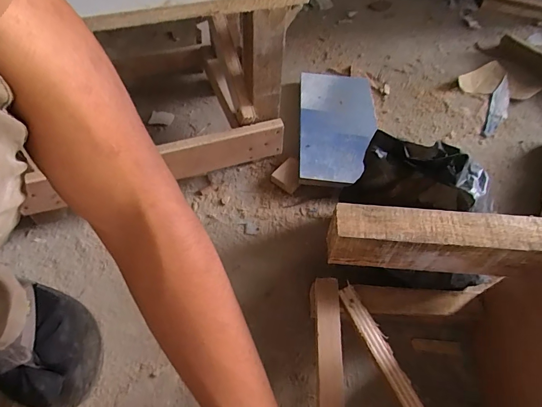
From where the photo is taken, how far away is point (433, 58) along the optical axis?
0.791 metres

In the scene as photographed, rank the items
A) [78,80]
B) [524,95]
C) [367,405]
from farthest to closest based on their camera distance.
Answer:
[524,95] → [367,405] → [78,80]

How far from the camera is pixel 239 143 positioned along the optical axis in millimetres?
515

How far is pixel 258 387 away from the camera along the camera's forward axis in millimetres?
283

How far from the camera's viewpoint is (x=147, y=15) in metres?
0.359

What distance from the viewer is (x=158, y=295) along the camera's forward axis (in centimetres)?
25.0

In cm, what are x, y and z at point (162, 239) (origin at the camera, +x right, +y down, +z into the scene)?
(-7.1, 2.4, 23.8)

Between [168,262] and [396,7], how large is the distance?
0.918 m

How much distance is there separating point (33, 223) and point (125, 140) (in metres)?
0.403

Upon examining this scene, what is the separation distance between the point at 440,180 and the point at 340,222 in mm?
178

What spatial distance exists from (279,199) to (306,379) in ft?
0.839

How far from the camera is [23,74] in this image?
15.9cm

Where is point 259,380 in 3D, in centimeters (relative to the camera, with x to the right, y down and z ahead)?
(-0.9, 14.0, 28.8)

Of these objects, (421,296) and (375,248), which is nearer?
(375,248)

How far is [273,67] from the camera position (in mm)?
462

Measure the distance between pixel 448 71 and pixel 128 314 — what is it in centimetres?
75.9

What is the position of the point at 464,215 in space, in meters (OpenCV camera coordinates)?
(0.155, 0.009, 0.293)

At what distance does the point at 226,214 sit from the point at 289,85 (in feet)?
1.062

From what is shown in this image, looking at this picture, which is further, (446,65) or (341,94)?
(446,65)

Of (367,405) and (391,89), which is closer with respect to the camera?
(367,405)

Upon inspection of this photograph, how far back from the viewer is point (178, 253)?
0.244m

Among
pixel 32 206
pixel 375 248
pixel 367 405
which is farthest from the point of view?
pixel 32 206

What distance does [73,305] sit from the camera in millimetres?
444
